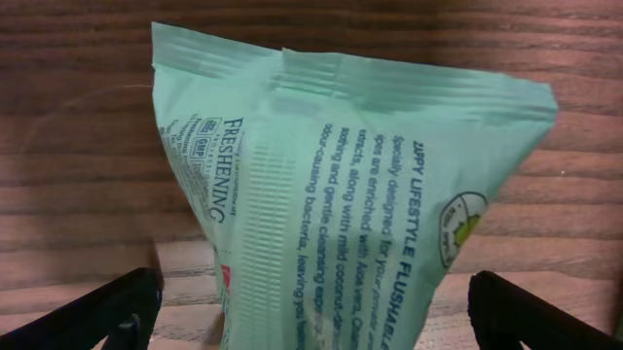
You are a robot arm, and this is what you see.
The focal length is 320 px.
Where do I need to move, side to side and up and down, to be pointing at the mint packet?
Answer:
I'd say 0.2 inches to the right and 1.6 inches up.
